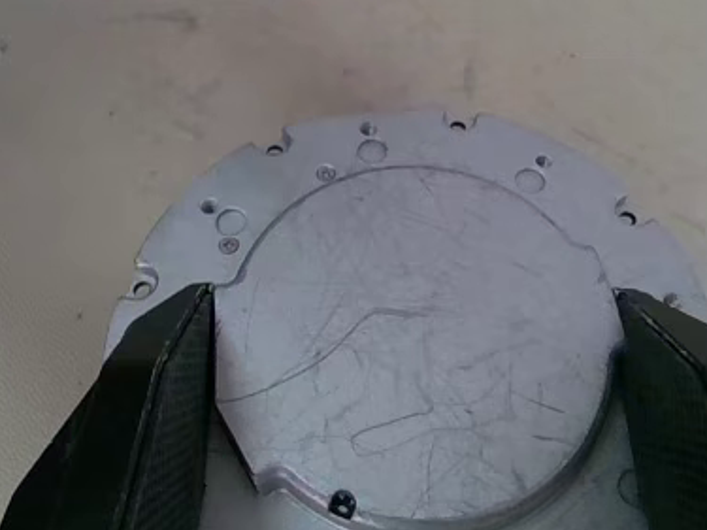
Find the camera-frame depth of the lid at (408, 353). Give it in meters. 0.098 meters
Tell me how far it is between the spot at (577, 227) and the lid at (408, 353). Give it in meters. 0.034 meters
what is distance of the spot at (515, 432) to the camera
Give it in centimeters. 9.3 centimeters
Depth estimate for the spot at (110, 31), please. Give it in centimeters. 18.3 centimeters
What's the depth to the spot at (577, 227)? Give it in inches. 4.3 inches
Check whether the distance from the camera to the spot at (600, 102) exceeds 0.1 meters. yes
